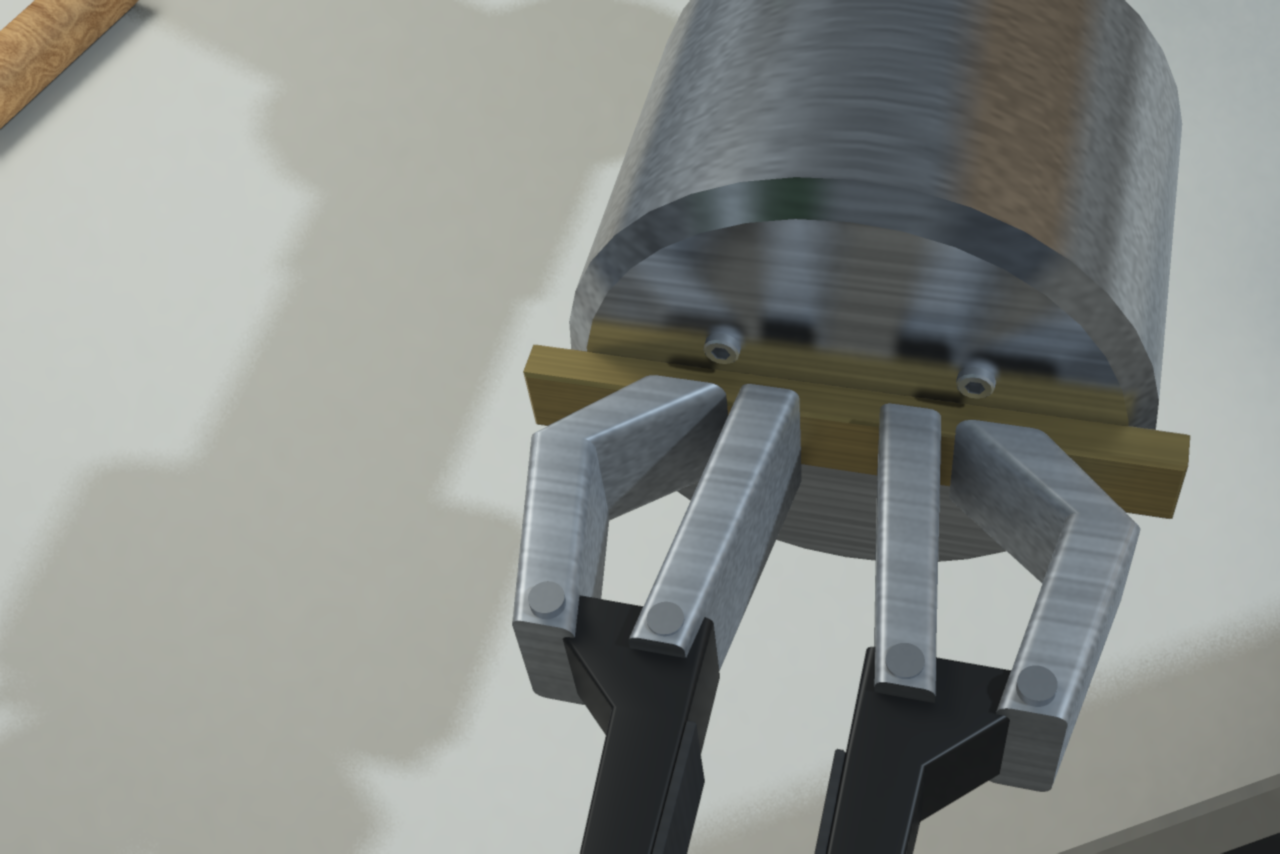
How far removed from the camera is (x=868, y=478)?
233 mm

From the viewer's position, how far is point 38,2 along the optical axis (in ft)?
1.95

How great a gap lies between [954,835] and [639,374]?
0.557 ft

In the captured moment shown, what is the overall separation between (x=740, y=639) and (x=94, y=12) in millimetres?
375

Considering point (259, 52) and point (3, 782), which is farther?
point (259, 52)

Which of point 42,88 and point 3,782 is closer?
point 3,782

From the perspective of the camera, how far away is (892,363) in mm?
211

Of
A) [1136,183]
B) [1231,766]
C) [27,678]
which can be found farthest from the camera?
[27,678]

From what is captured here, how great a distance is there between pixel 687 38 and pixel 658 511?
0.20m

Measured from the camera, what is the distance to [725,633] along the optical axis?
20.8 centimetres

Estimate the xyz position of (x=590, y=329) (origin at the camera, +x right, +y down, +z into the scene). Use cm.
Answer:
(-0.7, -1.4, 22.2)

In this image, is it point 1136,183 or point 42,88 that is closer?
point 1136,183

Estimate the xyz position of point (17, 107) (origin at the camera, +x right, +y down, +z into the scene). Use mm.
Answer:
(-230, -118, 592)

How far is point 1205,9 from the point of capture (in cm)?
46.8

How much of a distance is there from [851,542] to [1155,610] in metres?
0.14

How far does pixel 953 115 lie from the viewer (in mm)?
198

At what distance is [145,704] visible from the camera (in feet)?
1.39

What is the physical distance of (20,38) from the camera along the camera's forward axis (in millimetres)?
587

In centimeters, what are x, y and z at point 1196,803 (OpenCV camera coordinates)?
(11.7, 7.9, 33.5)

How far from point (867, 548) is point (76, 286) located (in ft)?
1.21

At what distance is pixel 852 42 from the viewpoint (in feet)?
0.68

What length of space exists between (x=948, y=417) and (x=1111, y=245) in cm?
3.1

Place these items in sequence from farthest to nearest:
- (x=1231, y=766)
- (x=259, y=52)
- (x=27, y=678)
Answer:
(x=259, y=52) → (x=27, y=678) → (x=1231, y=766)
